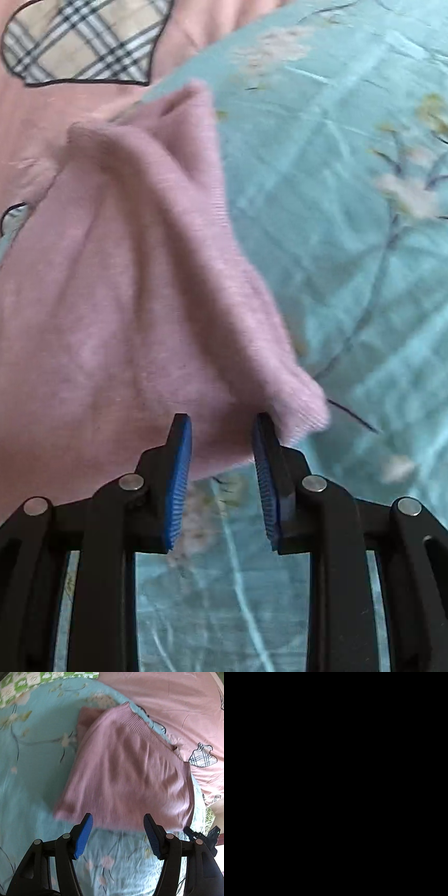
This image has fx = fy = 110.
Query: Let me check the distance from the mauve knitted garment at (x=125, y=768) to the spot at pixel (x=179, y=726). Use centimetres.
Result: About 30.6 centimetres.
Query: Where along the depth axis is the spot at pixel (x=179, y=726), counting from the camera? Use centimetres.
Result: About 29.8 centimetres.
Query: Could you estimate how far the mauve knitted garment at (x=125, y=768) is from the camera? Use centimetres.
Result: About 20.6 centimetres.
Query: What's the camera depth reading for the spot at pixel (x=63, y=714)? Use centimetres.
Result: About 16.7 centimetres.
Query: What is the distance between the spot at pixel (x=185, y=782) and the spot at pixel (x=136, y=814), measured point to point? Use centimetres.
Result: About 30.0 centimetres.
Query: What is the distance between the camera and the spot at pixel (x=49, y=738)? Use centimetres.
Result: About 15.0 centimetres.
